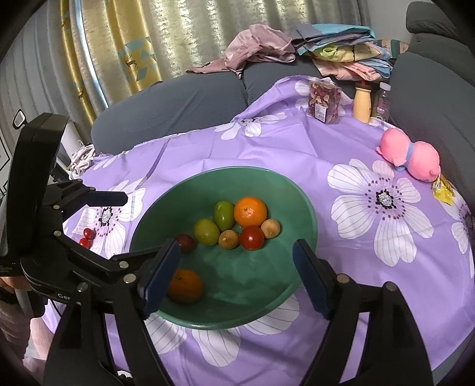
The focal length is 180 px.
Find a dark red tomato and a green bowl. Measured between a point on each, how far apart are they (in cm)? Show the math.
Dark red tomato: pixel (251, 237), depth ~ 21.8 cm
Green bowl: pixel (245, 283), depth ~ 19.9 cm
Offset in the image plane ~ 5.3 cm
Depth offset = 21.8 - 19.9 = 1.9 cm
Straight-line distance = sqrt(offset in the image plane**2 + depth offset**2) = sqrt(5.3**2 + 1.9**2) = 5.6 cm
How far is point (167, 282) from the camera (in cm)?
8.7
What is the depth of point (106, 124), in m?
0.636
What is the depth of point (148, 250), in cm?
12.8
